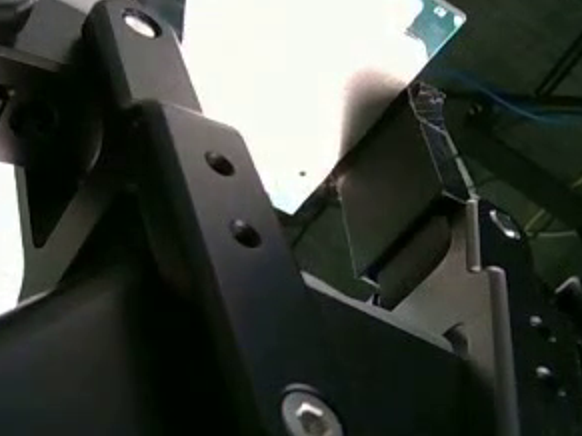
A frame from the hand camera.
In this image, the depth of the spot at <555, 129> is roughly 1401 millimetres.
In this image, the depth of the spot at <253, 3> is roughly 142 millimetres.
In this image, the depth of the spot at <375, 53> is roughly 156 millimetres.
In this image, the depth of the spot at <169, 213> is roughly 83 millimetres.
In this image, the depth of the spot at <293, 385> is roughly 72 millimetres.
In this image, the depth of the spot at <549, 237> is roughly 1559 millimetres.
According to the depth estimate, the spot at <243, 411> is 67 millimetres from the camera.
